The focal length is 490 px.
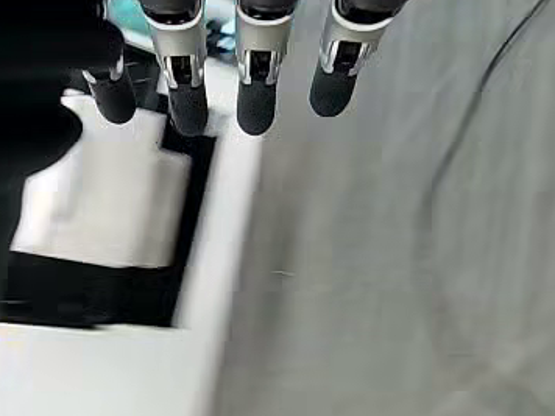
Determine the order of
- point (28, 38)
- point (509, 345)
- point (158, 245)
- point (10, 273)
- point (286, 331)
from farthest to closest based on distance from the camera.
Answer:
point (286, 331) > point (158, 245) > point (10, 273) > point (509, 345) > point (28, 38)

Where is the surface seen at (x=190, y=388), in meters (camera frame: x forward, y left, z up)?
(1.074, 0.191, -0.400)

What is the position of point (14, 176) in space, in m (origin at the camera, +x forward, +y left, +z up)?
(0.064, 0.036, 0.004)

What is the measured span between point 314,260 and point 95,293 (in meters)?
0.42

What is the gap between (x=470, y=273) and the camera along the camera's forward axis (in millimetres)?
704

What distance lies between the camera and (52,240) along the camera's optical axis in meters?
0.74

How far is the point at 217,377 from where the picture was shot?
1.10 metres

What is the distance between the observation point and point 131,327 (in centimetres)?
101.2

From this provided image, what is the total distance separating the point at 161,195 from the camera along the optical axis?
823 mm

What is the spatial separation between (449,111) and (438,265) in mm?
228

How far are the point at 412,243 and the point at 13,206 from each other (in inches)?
30.01

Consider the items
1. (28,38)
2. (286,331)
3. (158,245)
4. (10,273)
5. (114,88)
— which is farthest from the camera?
(286,331)

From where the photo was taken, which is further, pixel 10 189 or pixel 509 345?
pixel 509 345

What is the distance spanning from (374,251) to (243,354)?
17.79 inches

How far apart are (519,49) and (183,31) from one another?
66.7 centimetres

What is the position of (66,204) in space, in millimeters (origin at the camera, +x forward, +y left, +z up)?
(751, 339, 2)

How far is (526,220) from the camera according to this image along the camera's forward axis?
65.1 cm

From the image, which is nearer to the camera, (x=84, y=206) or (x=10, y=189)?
(x=10, y=189)

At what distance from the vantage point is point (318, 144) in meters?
1.02

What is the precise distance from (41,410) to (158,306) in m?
0.30

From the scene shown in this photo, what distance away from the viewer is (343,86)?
0.19 m

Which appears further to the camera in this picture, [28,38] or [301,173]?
[301,173]

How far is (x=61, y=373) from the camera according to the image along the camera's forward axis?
947 mm
